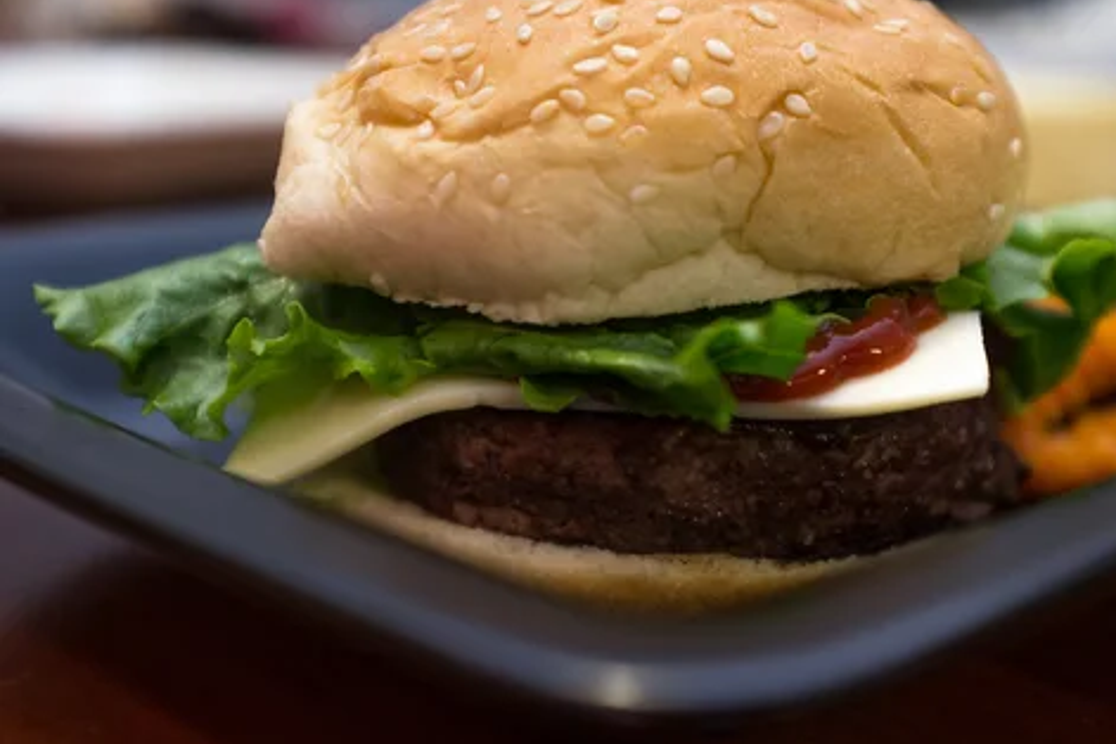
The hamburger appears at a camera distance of 31 cm.
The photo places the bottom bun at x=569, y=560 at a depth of 32 cm.
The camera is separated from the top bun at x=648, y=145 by 31 cm.
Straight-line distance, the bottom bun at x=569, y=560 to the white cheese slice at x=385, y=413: 3 cm.
